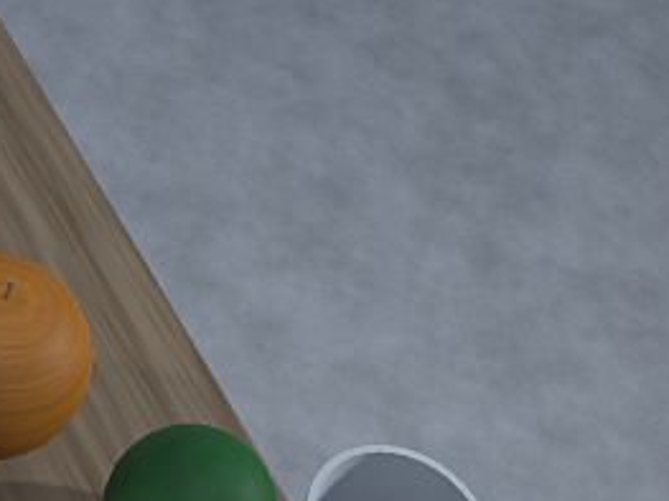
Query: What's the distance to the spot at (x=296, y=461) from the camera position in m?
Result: 1.67 m
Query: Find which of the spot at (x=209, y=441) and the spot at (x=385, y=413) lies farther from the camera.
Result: the spot at (x=385, y=413)
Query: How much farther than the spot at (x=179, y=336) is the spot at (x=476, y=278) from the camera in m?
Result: 1.04 m
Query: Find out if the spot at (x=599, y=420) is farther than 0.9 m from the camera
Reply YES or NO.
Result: YES
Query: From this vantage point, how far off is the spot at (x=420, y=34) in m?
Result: 2.07 m
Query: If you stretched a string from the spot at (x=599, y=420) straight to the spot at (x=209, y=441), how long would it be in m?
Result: 1.13 m
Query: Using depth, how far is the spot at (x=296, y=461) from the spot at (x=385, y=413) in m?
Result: 0.11 m
